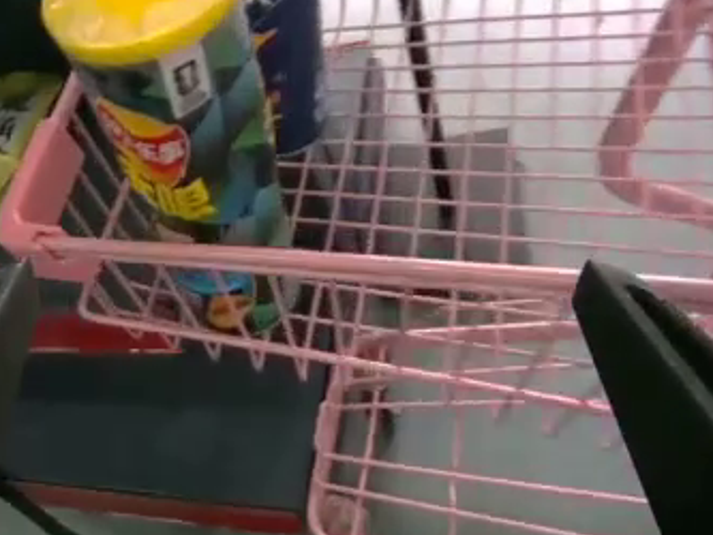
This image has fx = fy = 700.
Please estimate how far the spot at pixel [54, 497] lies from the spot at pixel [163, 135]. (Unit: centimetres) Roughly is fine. 87 cm
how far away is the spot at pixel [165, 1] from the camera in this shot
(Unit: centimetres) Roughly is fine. 22 cm
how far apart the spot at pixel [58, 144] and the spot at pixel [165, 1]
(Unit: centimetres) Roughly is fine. 15 cm
